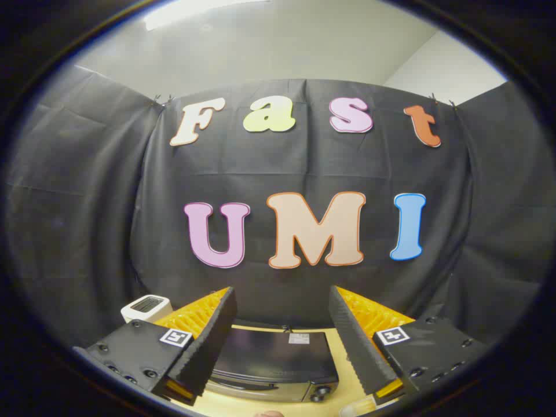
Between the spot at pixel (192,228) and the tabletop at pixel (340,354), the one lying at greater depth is the spot at pixel (192,228).
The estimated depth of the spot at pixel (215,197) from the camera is 74.6 cm.
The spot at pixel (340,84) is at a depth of 72.2 cm.
